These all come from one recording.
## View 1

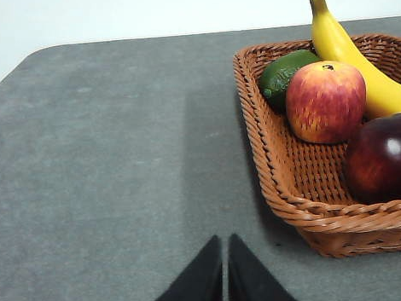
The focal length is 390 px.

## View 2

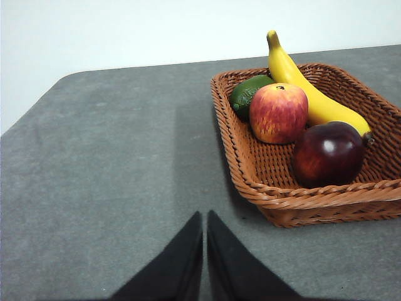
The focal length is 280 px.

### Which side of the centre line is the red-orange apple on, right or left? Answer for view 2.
right

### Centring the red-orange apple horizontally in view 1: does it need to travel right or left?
left

